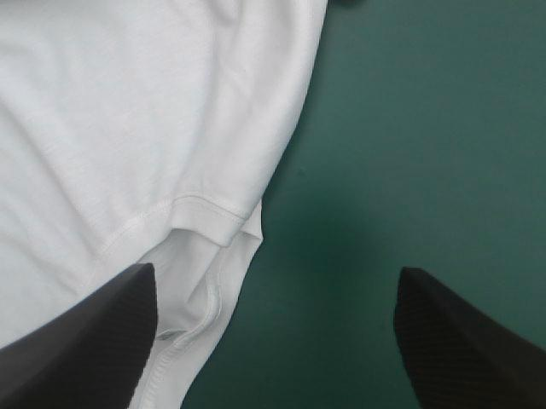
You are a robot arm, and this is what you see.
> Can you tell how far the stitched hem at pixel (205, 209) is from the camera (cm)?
26.4 cm
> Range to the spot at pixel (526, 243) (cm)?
25.1 cm
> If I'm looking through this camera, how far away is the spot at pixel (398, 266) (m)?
0.257 m
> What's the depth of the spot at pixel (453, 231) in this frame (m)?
0.255 m
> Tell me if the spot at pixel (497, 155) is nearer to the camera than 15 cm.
No
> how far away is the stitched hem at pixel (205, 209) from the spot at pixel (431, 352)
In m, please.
0.185 m
